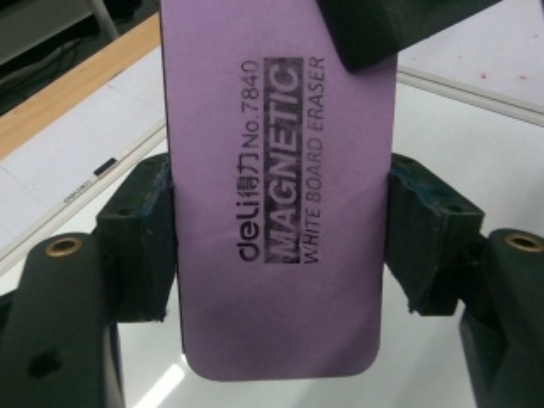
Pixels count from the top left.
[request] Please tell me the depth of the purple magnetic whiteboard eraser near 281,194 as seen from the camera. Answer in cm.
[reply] ~8.0 cm
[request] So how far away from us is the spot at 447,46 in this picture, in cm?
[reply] ~31.6 cm
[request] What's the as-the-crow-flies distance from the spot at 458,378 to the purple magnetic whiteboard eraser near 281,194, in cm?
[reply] ~14.0 cm
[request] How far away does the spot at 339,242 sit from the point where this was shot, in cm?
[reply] ~9.2 cm
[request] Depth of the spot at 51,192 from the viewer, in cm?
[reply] ~26.7 cm
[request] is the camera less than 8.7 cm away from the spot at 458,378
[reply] No
